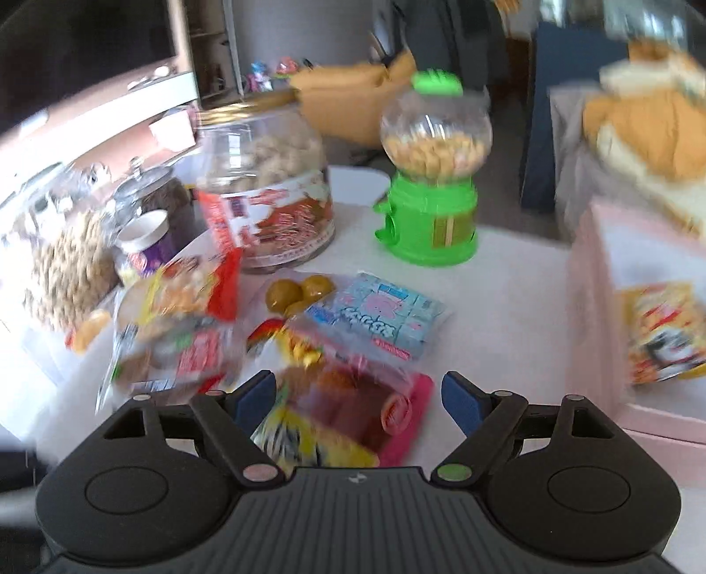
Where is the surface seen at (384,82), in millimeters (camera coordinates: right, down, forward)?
(112, -897, 1155)

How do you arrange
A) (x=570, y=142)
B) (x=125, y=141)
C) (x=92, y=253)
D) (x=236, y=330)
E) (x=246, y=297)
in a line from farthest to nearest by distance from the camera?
(x=125, y=141)
(x=570, y=142)
(x=92, y=253)
(x=246, y=297)
(x=236, y=330)

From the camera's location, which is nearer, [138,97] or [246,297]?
[246,297]

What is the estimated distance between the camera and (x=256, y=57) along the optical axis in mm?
2263

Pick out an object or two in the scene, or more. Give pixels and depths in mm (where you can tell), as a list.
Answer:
- light blue candy pack [375,317]: 201 mm
- yellow panda bag [661,331]
- pink box [590,310]: 171 mm

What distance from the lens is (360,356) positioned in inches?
7.08

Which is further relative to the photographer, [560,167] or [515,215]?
[515,215]

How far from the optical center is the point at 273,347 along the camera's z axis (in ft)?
0.661

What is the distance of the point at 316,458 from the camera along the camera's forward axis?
14.8 centimetres

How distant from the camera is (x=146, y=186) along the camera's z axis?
0.465m

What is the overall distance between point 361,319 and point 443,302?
0.245 feet

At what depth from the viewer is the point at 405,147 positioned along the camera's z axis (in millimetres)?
224

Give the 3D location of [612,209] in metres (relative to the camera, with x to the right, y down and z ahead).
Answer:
(0.215, -0.075, 0.208)

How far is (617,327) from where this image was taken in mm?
125

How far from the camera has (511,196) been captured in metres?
1.501

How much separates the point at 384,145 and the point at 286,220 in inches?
3.86

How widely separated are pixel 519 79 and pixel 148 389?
2652 mm

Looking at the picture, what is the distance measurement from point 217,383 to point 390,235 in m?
0.184
